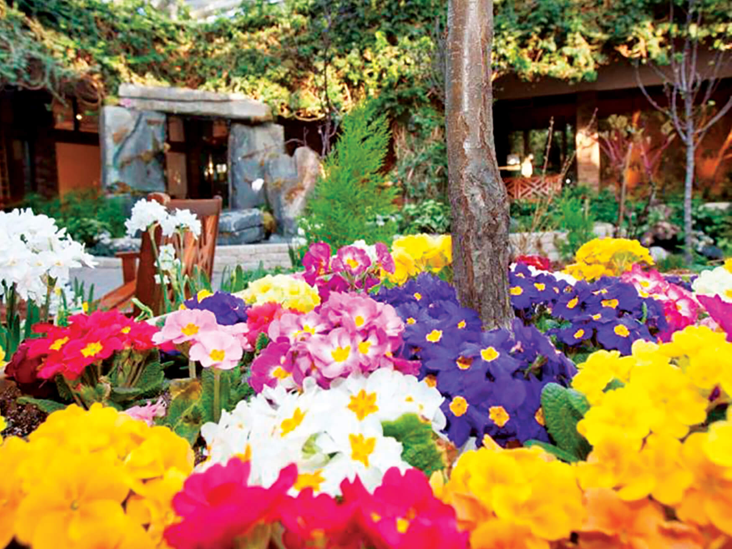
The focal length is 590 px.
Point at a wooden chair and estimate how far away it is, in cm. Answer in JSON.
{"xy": [145, 256], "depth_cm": 323.8}
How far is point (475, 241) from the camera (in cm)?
175.1
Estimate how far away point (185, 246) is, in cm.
320.0
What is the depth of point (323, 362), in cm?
147.1
